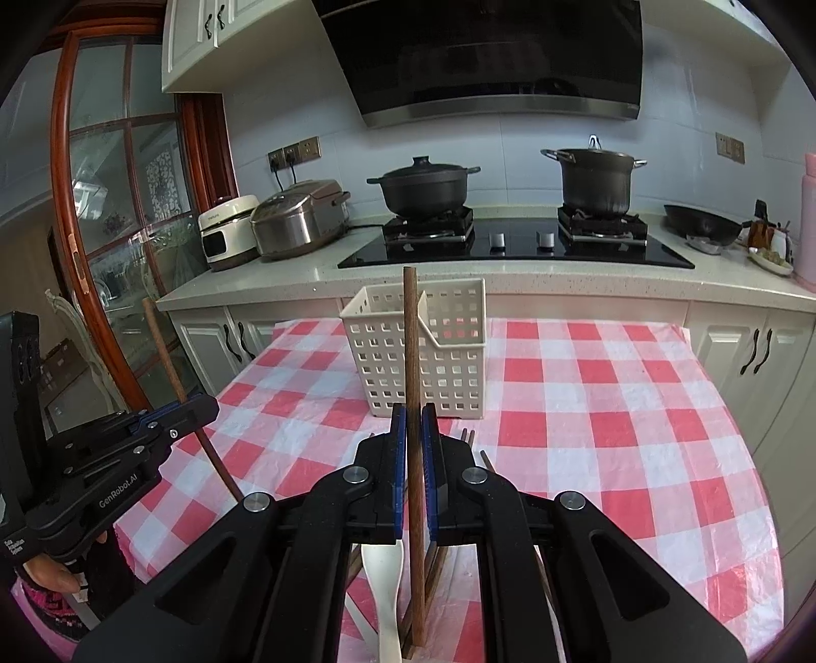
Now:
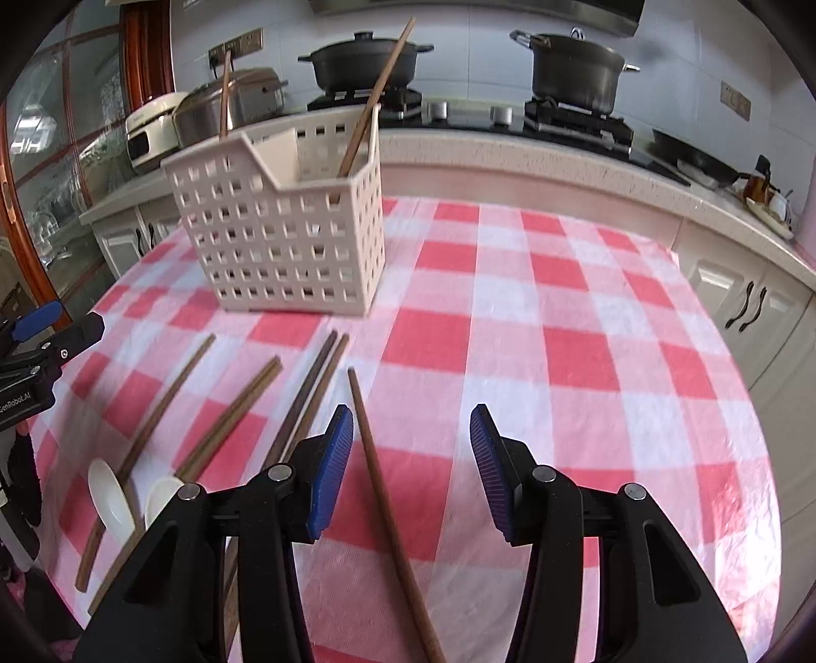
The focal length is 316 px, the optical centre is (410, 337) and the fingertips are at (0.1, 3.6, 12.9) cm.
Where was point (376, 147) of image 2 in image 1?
[485, 310]
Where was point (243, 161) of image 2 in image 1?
[412, 327]
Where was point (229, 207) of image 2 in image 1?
[397, 353]
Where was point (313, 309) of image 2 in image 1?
[446, 415]
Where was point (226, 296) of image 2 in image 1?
[379, 406]
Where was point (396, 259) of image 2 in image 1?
[490, 375]
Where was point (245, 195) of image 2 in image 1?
[411, 347]
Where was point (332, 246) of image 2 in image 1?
[467, 379]
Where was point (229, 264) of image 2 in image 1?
[388, 387]
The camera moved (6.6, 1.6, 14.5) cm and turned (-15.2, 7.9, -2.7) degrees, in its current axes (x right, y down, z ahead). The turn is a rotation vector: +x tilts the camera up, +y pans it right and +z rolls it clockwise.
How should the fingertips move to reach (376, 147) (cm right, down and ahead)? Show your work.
Match in image 1: (485, 310)
Lens distortion: too large to triangulate
Depth ≈ 20.1 cm
Right of the camera ≈ -2.5 cm
Down from the camera ≈ -14.0 cm
Offset = (right, down, depth) − fingertips = (-2.5, -14.0, 20.1) − (0.1, 3.6, 12.9) = (-2.6, -17.6, 7.2) cm
Between the fingers? no
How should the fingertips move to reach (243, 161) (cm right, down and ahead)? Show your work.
Match in image 1: (412, 327)
Lens distortion: too large to triangulate
Depth ≈ 15.1 cm
Right of the camera ≈ -10.3 cm
Down from the camera ≈ -10.8 cm
Offset = (right, down, depth) − fingertips = (-10.3, -10.8, 15.1) − (0.1, 3.6, 12.9) = (-10.4, -14.4, 2.2) cm
Between the fingers? no
